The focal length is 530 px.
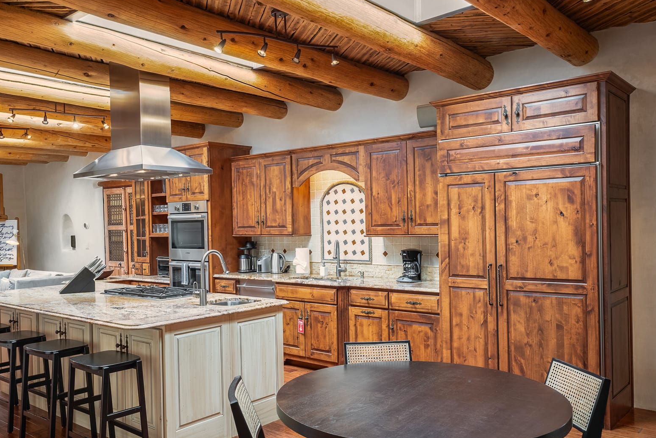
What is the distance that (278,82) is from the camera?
17.0ft

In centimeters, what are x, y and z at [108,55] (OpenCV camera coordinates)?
(-164, -122, 401)

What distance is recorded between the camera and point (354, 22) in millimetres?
3381

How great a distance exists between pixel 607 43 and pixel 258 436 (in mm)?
3985

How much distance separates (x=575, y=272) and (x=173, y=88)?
3.89 metres

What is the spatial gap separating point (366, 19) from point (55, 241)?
9.12m

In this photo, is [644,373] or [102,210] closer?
[644,373]

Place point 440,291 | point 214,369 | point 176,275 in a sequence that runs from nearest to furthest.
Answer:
point 214,369
point 440,291
point 176,275

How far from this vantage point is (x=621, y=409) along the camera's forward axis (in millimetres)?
3927

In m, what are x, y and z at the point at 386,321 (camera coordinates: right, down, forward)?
(0.55, 0.95, 4.94)

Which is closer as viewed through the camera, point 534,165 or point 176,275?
point 534,165

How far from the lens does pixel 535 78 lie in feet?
15.0

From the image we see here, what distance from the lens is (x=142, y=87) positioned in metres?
4.37

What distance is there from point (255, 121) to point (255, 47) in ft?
9.58

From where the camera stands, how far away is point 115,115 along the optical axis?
4544 millimetres

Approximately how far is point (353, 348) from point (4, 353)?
3.76 metres

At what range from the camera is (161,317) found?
11.2 feet

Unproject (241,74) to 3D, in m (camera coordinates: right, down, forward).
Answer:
(-0.79, -1.32, 4.89)

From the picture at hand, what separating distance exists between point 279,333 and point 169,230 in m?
3.48

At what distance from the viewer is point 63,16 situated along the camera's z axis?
3.69m

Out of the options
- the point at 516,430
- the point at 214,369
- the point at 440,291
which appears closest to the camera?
the point at 516,430

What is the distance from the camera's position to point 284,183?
6.07 m

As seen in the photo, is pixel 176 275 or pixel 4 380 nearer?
pixel 4 380
